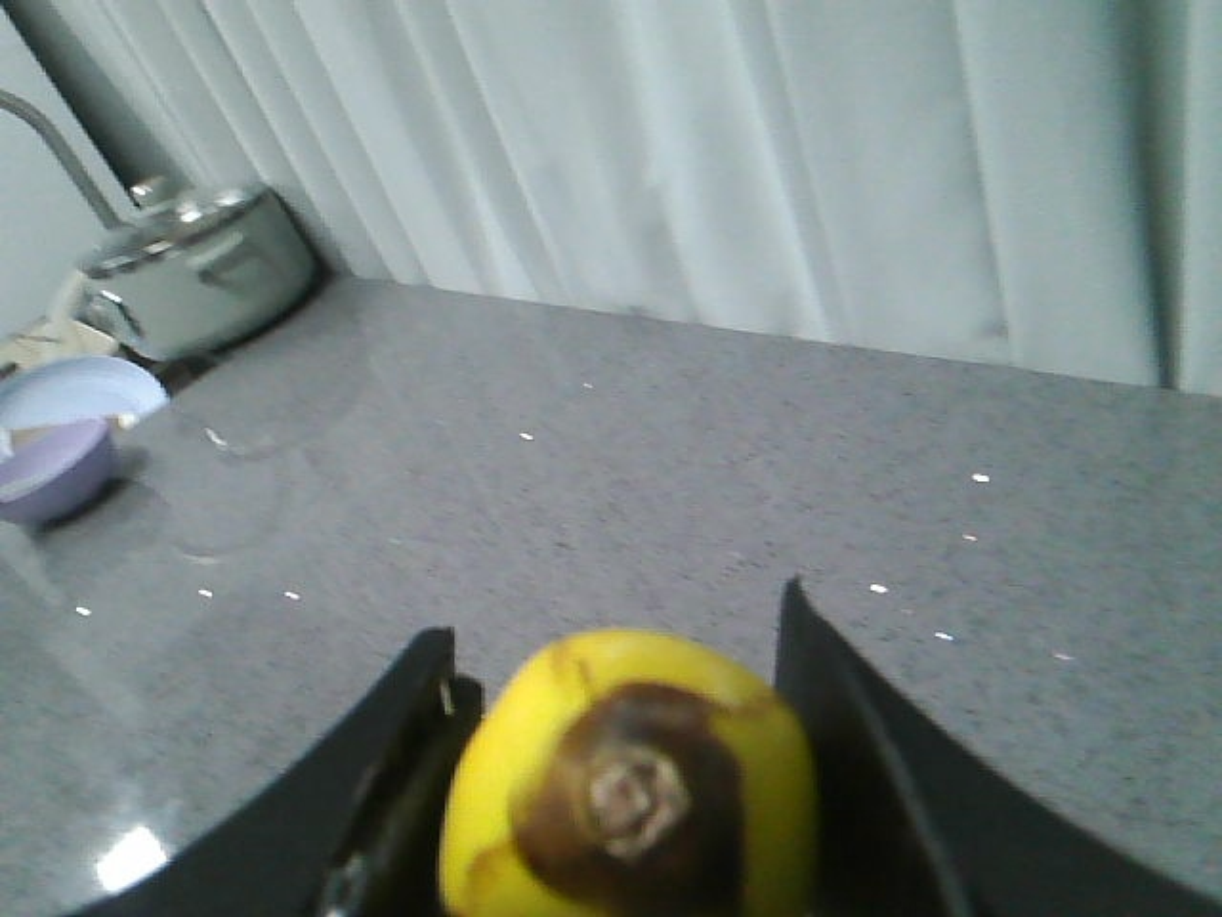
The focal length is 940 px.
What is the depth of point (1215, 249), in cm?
49.0
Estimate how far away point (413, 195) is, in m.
0.942
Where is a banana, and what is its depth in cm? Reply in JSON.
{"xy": [634, 782], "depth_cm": 7.4}
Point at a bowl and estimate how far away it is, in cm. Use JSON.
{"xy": [58, 472], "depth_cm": 87.6}
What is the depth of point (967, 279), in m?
0.594
